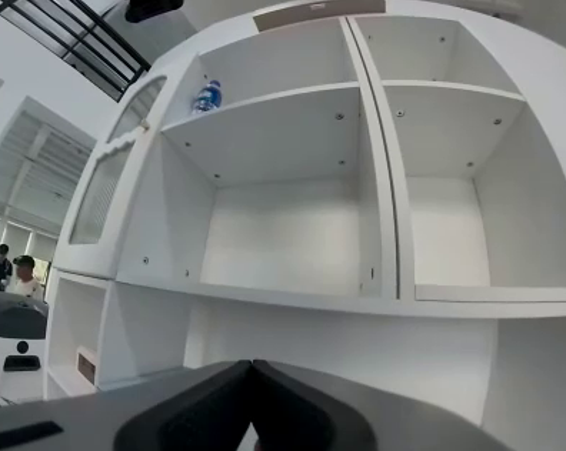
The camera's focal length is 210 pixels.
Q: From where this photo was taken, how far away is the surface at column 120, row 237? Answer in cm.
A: about 30.4 centimetres
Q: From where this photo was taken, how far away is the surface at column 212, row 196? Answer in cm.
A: about 58.6 centimetres
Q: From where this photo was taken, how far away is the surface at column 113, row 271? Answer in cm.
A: about 28.3 centimetres
